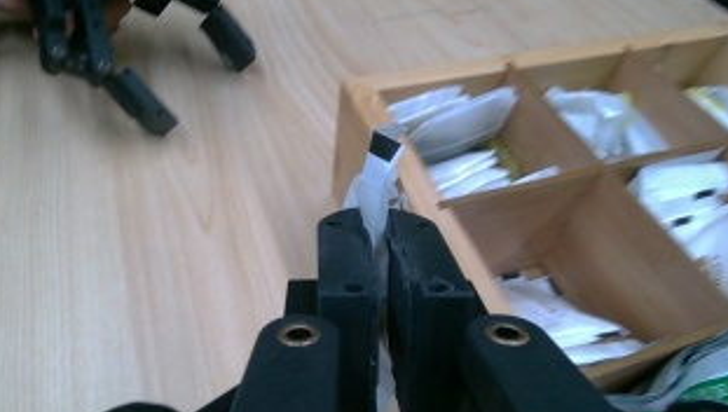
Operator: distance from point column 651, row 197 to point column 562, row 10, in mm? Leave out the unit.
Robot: 290
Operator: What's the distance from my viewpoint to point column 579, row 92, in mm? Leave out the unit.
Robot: 264
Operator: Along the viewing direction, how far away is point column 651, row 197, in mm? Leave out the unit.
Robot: 206
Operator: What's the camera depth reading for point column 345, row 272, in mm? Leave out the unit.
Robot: 80
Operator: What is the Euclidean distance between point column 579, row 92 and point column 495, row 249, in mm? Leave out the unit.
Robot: 102
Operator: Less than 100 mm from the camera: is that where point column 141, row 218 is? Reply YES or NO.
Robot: NO
